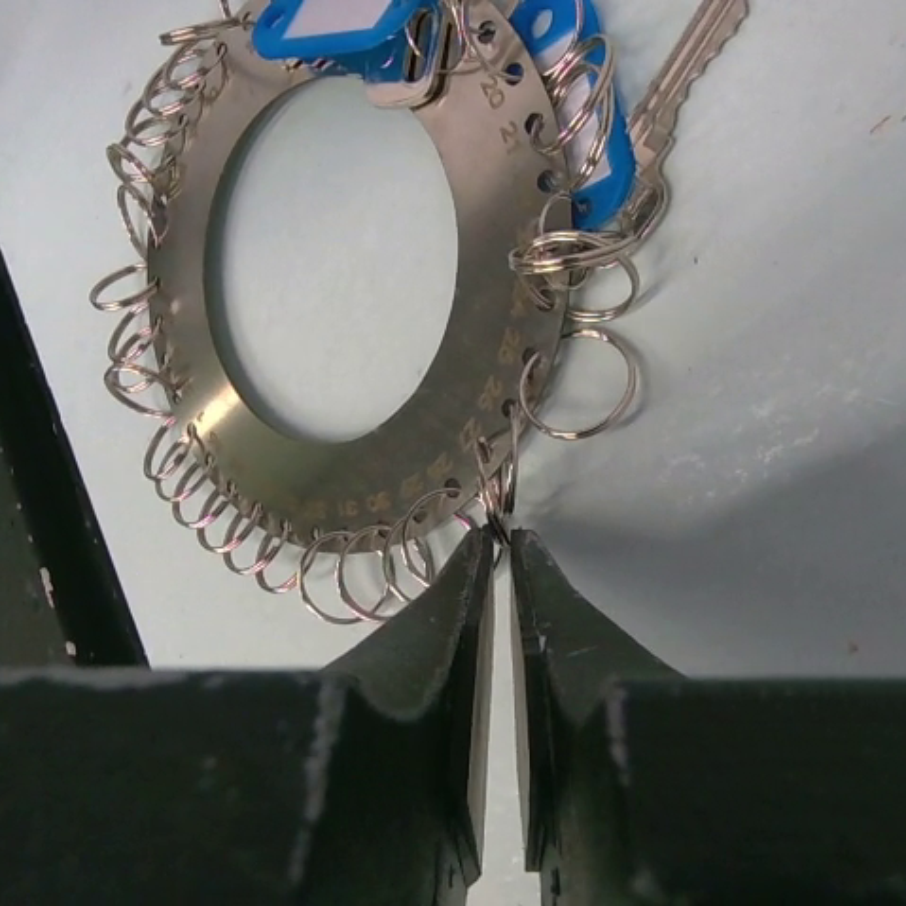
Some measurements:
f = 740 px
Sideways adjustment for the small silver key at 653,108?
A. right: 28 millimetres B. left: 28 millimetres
A
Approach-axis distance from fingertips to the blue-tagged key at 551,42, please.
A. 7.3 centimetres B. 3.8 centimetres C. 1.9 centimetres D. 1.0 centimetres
A
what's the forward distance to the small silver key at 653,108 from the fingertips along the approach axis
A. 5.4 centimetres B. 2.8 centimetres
A
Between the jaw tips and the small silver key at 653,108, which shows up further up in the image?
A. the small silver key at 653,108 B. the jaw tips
A
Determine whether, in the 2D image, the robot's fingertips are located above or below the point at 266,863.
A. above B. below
A
